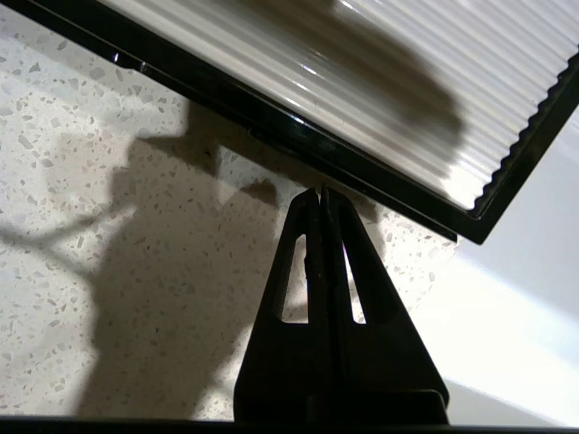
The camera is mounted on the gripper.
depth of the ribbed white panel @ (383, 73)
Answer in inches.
Depth: 5 inches.

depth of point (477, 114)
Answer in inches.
Depth: 5 inches.

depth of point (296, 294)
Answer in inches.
Depth: 8 inches.

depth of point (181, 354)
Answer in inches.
Depth: 8 inches.

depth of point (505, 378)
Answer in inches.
Depth: 16 inches.

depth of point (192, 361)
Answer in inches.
Depth: 8 inches.

